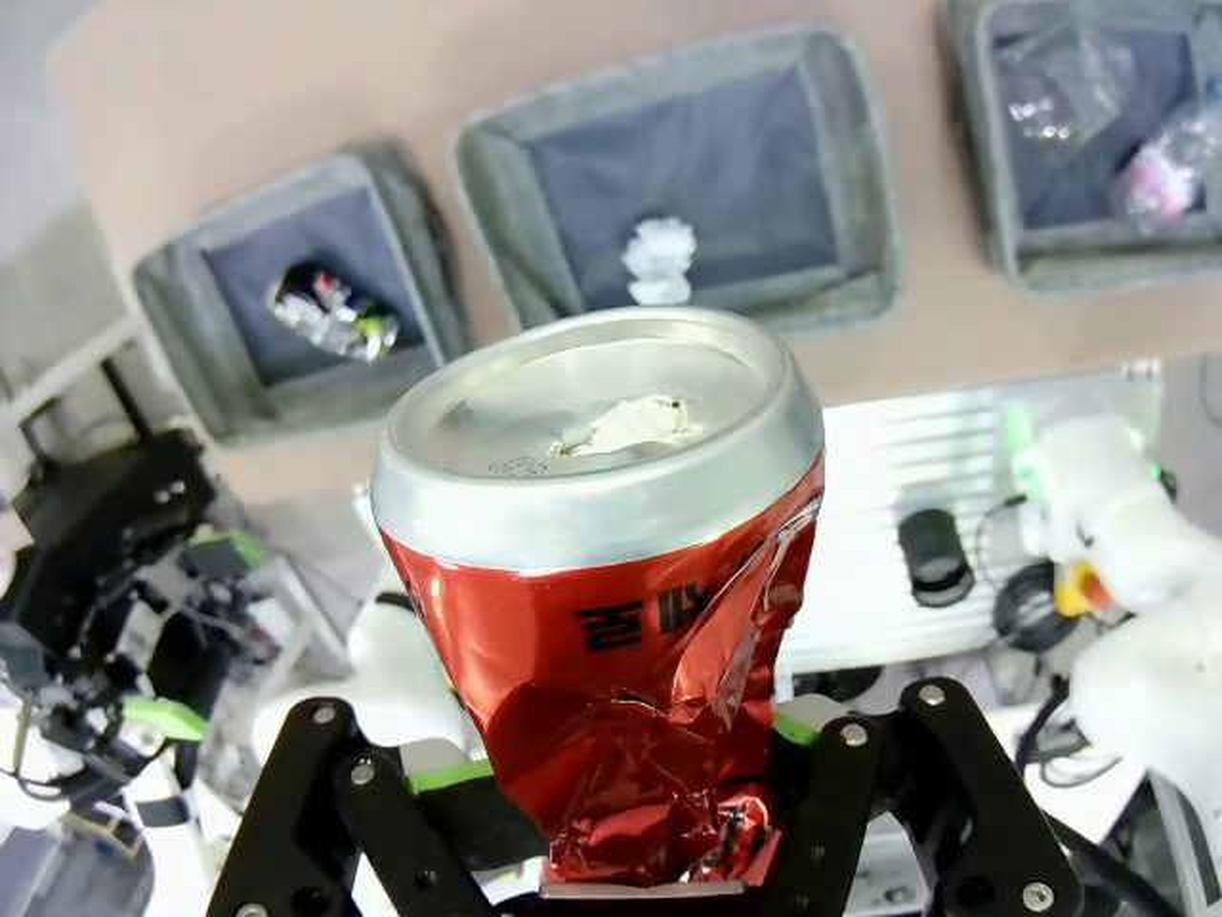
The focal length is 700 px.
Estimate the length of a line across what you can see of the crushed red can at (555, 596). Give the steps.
True size ≈ 5.5 cm
Edge pixels: (413, 596), (800, 596)
Size in the image = 800 - 413 = 387 px
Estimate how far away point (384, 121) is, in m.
0.505
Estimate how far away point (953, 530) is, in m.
0.788
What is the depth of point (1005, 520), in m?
0.789
